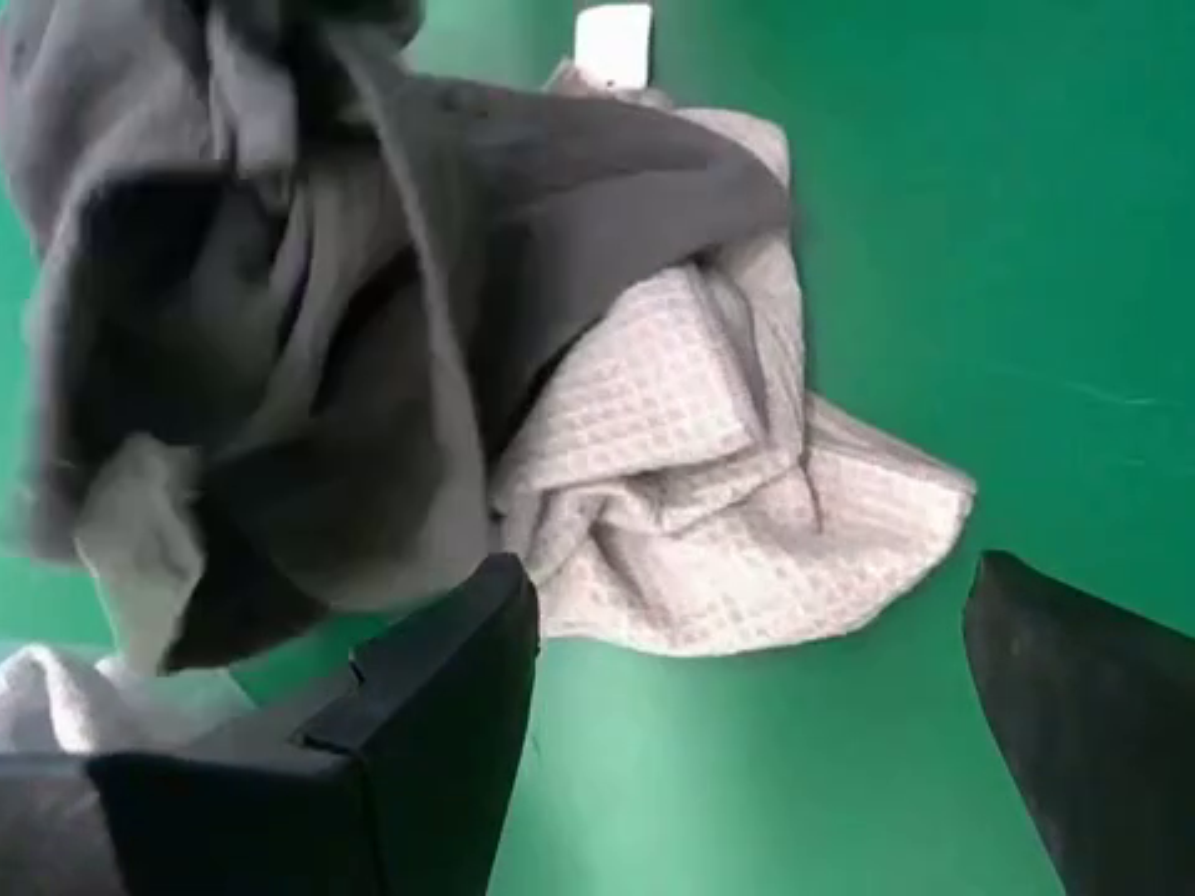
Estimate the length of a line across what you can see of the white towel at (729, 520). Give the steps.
Physical span ≈ 13.1 cm
Edges: (589, 331), (817, 639)
Span in pixels = √((817 − 589)² + (639 − 331)²) = 383 px
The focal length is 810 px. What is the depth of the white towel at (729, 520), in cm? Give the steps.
Distance from the camera = focal length × physical span / span in pixels = 810 × 13.1 / 383 = 27.7 cm
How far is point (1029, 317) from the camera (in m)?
0.312
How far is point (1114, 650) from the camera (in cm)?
7.5
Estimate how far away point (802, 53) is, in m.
0.353
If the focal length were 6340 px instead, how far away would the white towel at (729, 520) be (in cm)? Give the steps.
Distance from the camera = focal length × physical span / span in pixels = 6340 × 13.1 / 383 = 216.9 cm
